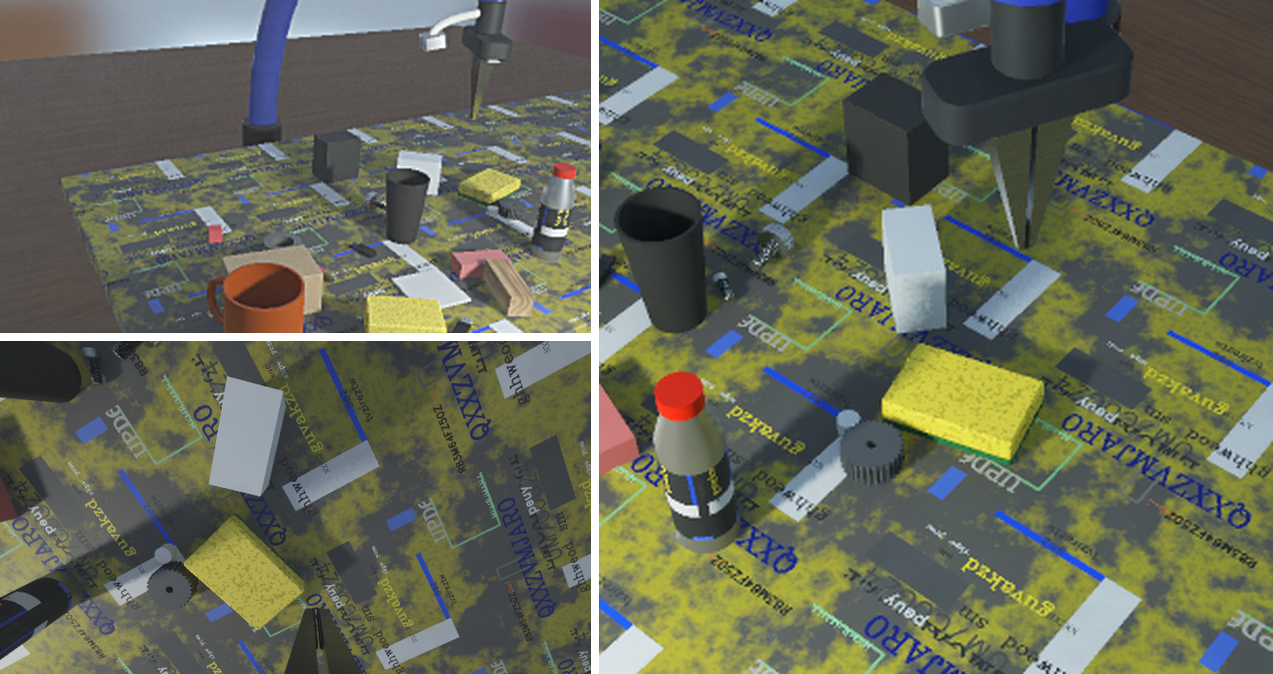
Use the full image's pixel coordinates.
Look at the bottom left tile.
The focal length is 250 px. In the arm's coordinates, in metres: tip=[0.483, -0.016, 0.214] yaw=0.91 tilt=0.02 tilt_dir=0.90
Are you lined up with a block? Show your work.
Block: at (247, 436)
Going straight down, the gripper lands at: (306, 540)
Offset right in the image ≈ -0.046 m
Offset up in the image ≈ 0.101 m
Image right, in the arm's axes = (cos(yaw), sin(yaw)) = (cos(0.91), sin(0.91)) = (0.614, 0.790)
Image up, in the arm's axes = (-sin(yaw), cos(yaw)) = (-0.790, 0.614)
Move = offset right × image right + offset up × image up = -0.046 × (0.614, 0.790) + 0.101 × (-0.790, 0.614) = (-0.108, 0.026) m
New position = tip + move = (0.483, -0.016) + (-0.108, 0.026) = (0.375, 0.010) m
Length of the move = √((-0.108)² + 0.026²) = 0.111 m
Lined up (within 0.02 m)? 0.111 ≥ 0.02, so no
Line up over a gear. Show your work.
Gear: at (172, 585)
Going straight down, the gripper lands at: (306, 540)
Offset right in the image ≈ -0.134 m
Offset up in the image ≈ -0.041 m
Image right, in the arm's axes = (cos(yaw), sin(yaw)) = (cos(0.91), sin(0.91)) = (0.614, 0.790)
Image up, in the arm's axes = (-sin(yaw), cos(yaw)) = (-0.790, 0.614)
Move = offset right × image right + offset up × image up = -0.134 × (0.614, 0.790) + (-0.041) × (-0.790, 0.614) = (-0.050, -0.131) m
New position = tip + move = (0.483, -0.016) + (-0.050, -0.131) = (0.433, -0.147) m
Length of the move = √((-0.050)² + (-0.131)²) = 0.140 m
Lined up before the move (within 0.02 m)? 0.140 ≥ 0.02, so no
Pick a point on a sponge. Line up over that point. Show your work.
Sponge: at (245, 572)
Going straight down, the gripper lands at: (306, 540)
Offset right in the image ≈ -0.059 m
Offset up in the image ≈ -0.024 m
Image right, in the arm's axes = (cos(yaw), sin(yaw)) = (cos(0.91), sin(0.91)) = (0.614, 0.790)
Image up, in the arm's axes = (-sin(yaw), cos(yaw)) = (-0.790, 0.614)
Move = offset right × image right + offset up × image up = -0.059 × (0.614, 0.790) + (-0.024) × (-0.790, 0.614) = (-0.017, -0.061) m
New position = tip + move = (0.483, -0.016) + (-0.017, -0.061) = (0.466, -0.077) m
Length of the move = √((-0.017)² + (-0.061)²) = 0.063 m
Lined up before the move (within 0.02 m)? 0.063 ≥ 0.02, so no
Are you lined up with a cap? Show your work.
Cap: at (165, 553)
Going straight down, the gripper lands at: (306, 540)
Offset right in the image ≈ -0.141 m
Offset up in the image ≈ -0.009 m
Image right, in the arm's axes = (cos(yaw), sin(yaw)) = (cos(0.91), sin(0.91)) = (0.614, 0.790)
Image up, in the arm's axes = (-sin(yaw), cos(yaw)) = (-0.790, 0.614)
Move = offset right × image right + offset up × image up = -0.141 × (0.614, 0.790) + (-0.009) × (-0.790, 0.614) = (-0.079, -0.117) m
New position = tip + move = (0.483, -0.016) + (-0.079, -0.117) = (0.404, -0.133) m
Length of the move = √((-0.079)² + (-0.117)²) = 0.141 m
Lined up (within 0.02 m)? 0.141 ≥ 0.02, so no
